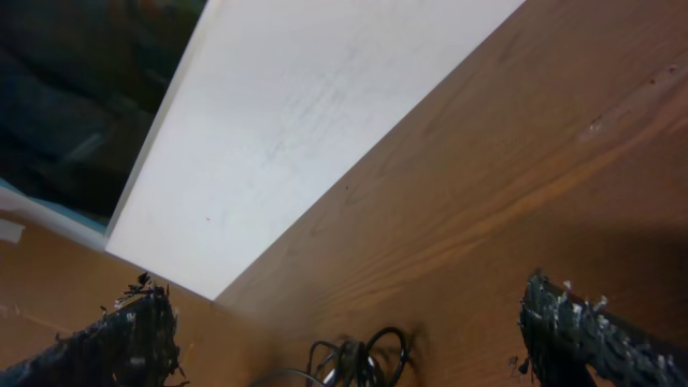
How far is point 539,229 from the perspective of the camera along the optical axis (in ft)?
0.880

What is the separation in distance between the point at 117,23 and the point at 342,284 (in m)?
0.581

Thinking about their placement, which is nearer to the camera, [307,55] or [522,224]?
[522,224]

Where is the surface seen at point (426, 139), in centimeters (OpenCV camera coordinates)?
(12.3, -7.6, 50.3)

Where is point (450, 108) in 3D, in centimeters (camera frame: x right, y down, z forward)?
(15.5, -11.8, 49.1)

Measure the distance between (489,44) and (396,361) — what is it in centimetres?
44.1

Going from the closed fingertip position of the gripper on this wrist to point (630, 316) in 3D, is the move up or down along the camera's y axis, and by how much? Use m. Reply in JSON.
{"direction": "down", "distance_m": 0.034}

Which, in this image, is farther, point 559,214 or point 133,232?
point 133,232

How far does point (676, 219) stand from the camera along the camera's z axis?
197 mm

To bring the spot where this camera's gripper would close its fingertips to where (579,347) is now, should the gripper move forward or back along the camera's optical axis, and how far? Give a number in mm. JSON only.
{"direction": "back", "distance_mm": 21}

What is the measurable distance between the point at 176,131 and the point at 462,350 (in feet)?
2.134

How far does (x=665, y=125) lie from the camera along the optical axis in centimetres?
23.1

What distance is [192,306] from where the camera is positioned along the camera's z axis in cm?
103.5

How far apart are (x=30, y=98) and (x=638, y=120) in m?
0.979

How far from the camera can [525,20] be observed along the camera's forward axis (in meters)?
0.451

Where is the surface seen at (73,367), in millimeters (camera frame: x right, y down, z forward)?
(-48, 31, 62)

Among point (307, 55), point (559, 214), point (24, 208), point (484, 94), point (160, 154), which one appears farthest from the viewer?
point (24, 208)

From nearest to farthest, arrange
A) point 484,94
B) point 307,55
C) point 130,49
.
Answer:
1. point 484,94
2. point 307,55
3. point 130,49

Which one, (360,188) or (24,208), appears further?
(24,208)

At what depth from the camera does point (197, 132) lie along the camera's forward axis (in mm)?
692

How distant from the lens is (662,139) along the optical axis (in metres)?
0.227

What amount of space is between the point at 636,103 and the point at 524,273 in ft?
0.497

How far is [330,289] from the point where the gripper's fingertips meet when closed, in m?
0.416

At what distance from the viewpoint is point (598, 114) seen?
0.279 metres

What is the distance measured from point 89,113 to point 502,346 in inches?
32.82

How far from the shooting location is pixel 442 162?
43.4 cm

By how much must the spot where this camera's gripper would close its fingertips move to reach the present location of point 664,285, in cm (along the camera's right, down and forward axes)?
(17.4, 1.5, 9.1)
